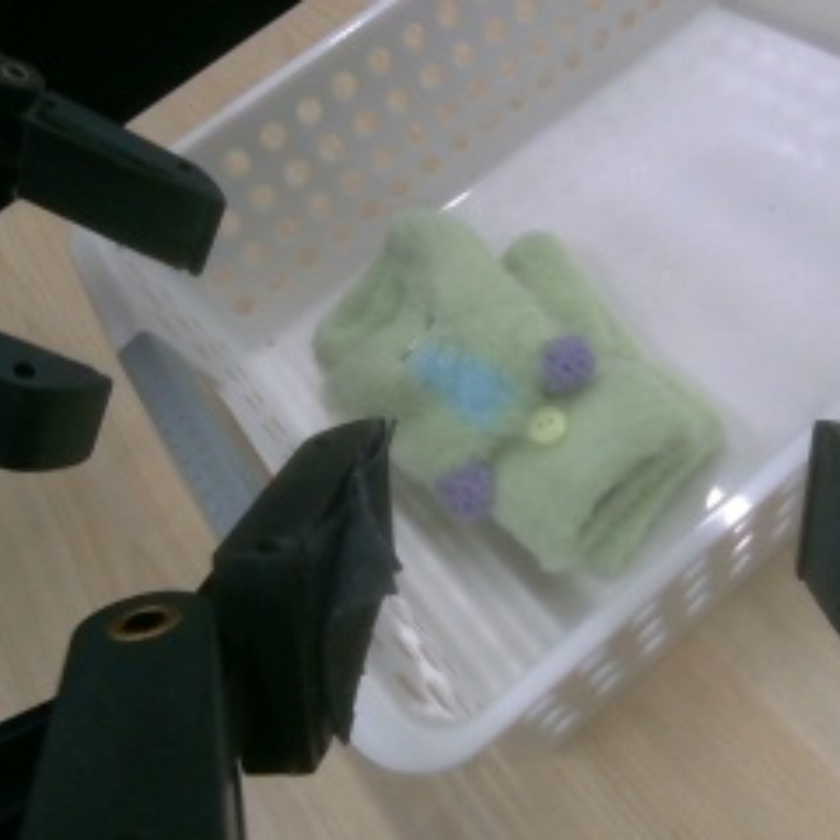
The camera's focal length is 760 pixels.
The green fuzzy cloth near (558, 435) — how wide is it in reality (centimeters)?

7.5 cm

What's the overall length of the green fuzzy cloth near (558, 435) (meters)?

0.116 m

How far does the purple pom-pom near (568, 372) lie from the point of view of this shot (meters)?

0.208 m

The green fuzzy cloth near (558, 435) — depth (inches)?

8.3 in

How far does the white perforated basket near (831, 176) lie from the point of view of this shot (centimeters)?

27.6 cm

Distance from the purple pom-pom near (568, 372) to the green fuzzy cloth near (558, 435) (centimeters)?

1.8 cm

